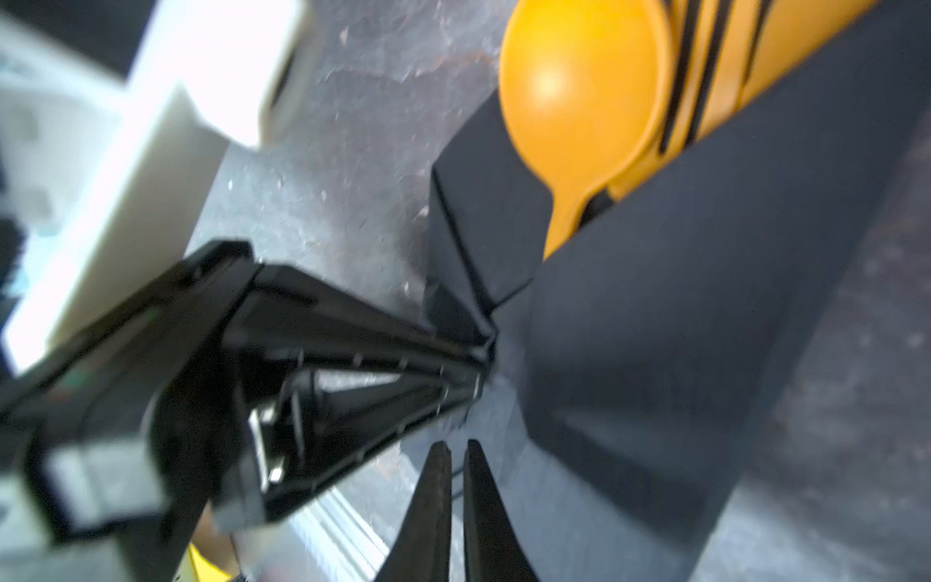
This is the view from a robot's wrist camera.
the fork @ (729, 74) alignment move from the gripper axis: right 2 inches, up 4 inches
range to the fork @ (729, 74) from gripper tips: 4 inches
